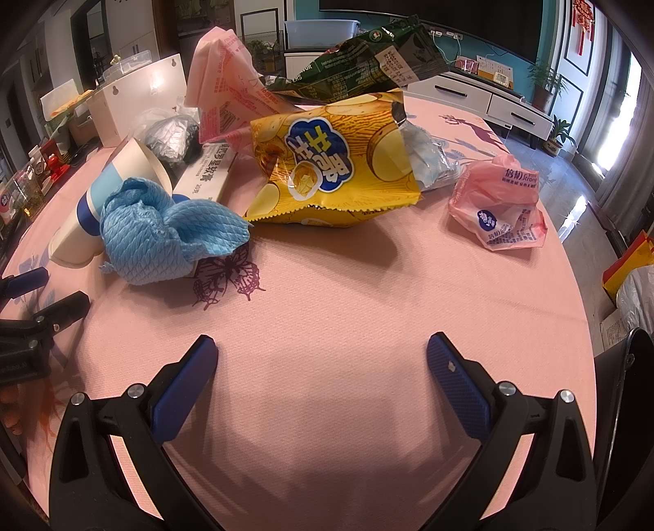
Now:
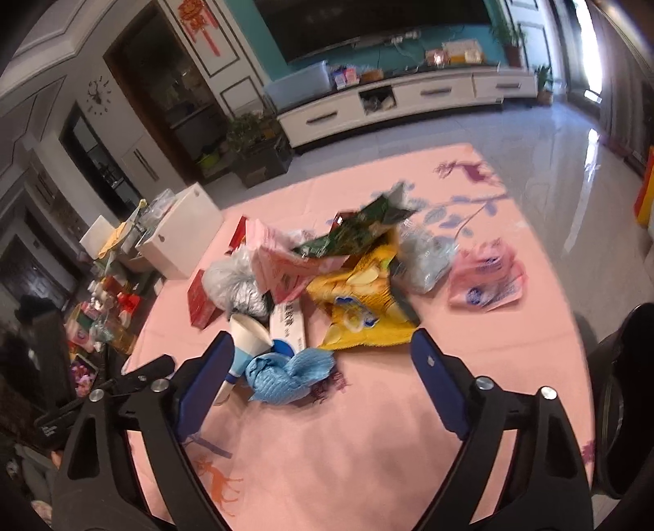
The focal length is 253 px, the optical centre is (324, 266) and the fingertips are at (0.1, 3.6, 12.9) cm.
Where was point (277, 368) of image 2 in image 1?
[151, 207]
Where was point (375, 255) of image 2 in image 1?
[372, 93]
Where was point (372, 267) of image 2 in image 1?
[366, 95]
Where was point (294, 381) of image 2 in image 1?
[165, 232]
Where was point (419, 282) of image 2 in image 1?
[415, 174]
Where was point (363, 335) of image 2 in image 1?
[315, 201]
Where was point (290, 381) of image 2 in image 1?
[158, 227]
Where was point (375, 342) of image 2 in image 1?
[334, 207]
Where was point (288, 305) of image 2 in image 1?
[215, 160]
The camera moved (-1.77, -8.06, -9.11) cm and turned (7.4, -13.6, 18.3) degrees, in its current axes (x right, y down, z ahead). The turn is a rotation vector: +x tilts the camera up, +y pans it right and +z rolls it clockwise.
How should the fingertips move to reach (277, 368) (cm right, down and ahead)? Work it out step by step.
Match in image 1: (151, 207)
Lens distortion: too large to triangulate
Depth ≈ 20.5 cm
Right of the camera ≈ -4.1 cm
Down from the camera ≈ 9.0 cm
From the fingertips = (right, down, depth) − fingertips = (-4.1, 9.0, 20.5) − (0.1, 3.6, 12.9) = (-4.2, 5.4, 7.6) cm
Between the fingers? no
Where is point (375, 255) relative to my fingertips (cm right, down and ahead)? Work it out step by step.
Match in image 1: (372, 93)
Lens distortion: too large to triangulate
Depth ≈ 21.4 cm
Right of the camera = (x − centre x) × depth ÷ focal length = (375 − 324) × 21.4 ÷ 253 = 4.3 cm
Down from the camera = (y − centre y) × depth ÷ focal length = (255 − 266) × 21.4 ÷ 253 = -0.9 cm
From the fingertips = (right, down, depth) − fingertips = (4.3, -0.9, 21.4) − (0.1, 3.6, 12.9) = (4.2, -4.5, 8.5) cm
Between the fingers? no
